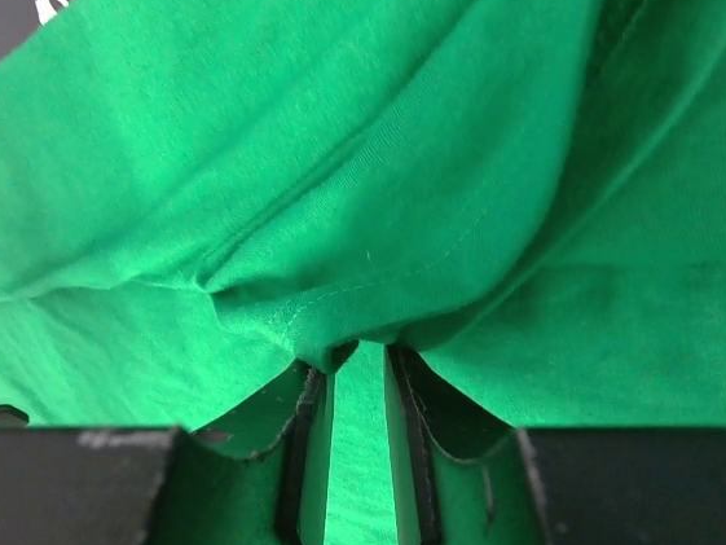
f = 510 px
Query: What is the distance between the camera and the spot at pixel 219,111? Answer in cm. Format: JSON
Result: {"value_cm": 14.6}
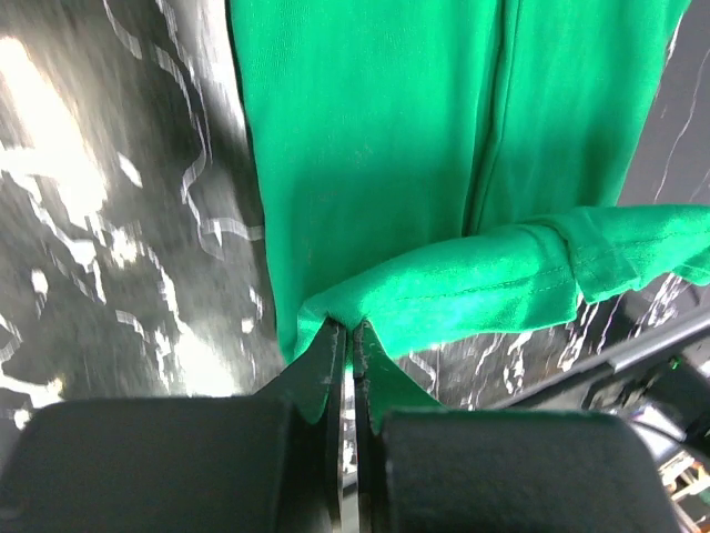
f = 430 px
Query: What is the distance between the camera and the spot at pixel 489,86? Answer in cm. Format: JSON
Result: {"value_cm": 19.0}
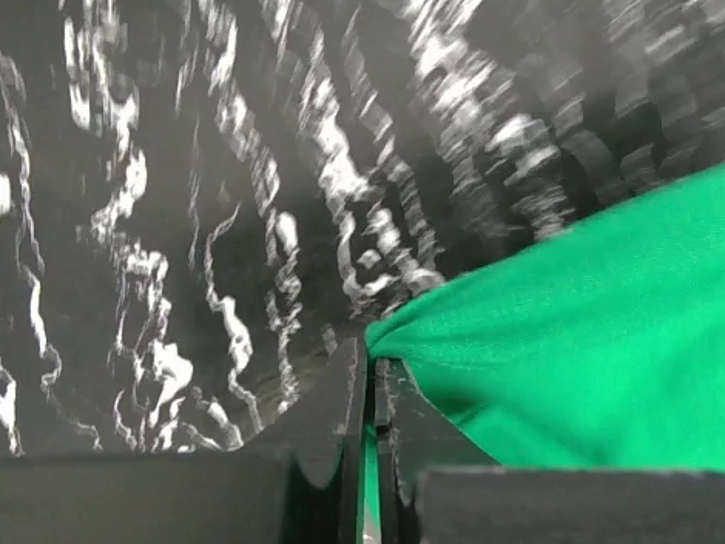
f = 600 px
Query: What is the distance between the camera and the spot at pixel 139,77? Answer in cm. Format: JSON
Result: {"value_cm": 47.1}
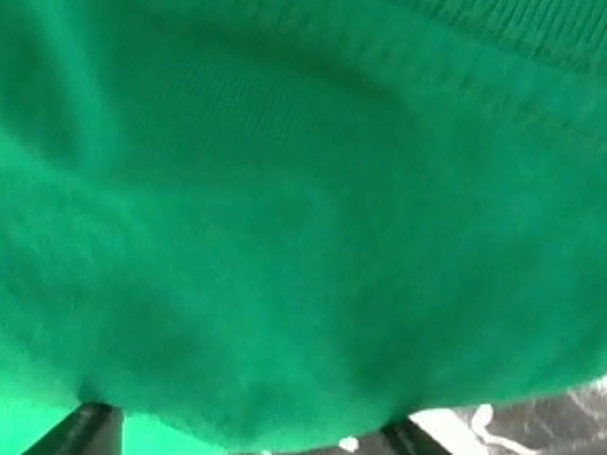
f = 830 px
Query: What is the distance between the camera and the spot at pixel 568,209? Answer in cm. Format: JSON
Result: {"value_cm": 10.4}
